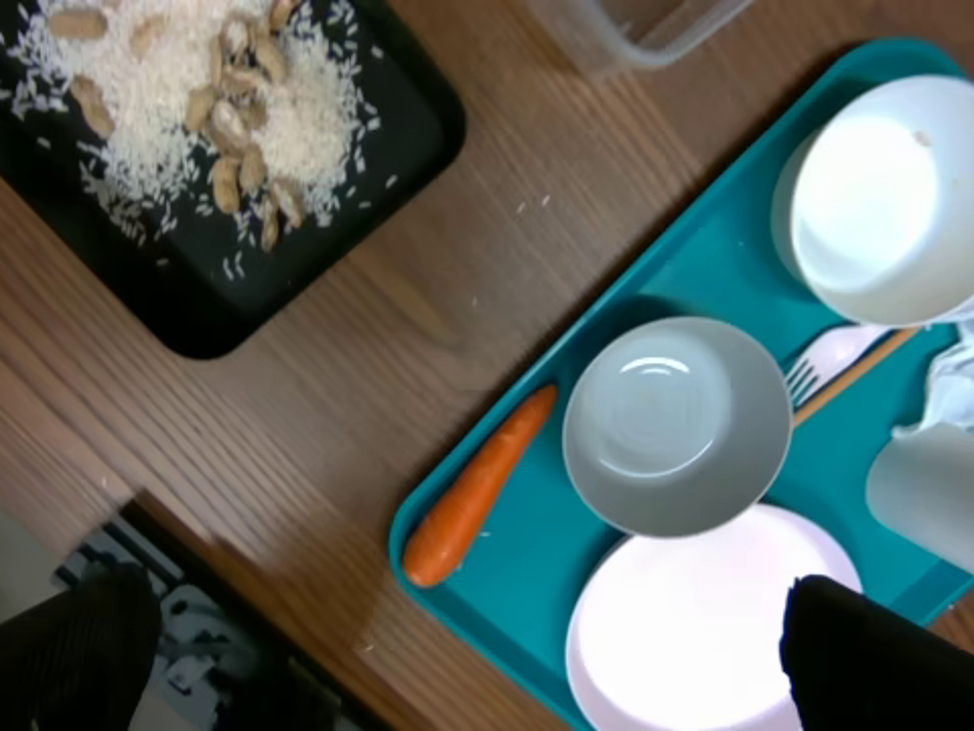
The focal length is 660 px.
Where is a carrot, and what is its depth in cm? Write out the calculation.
Location: (445, 535)
Endpoints: (413, 582), (550, 386)
Size in the image = √((550 − 413)² + (582 − 386)²) = 239 px
Real size ≈ 13.3 cm
Distance from the camera = focal length × real size / size in the image = 660 × 13.3 / 239 = 36.7 cm
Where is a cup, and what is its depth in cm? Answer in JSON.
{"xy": [960, 498], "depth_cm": 34.5}
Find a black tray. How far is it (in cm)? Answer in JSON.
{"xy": [201, 311], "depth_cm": 35.5}
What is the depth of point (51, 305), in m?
0.352
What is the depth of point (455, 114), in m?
0.340
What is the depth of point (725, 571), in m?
0.410
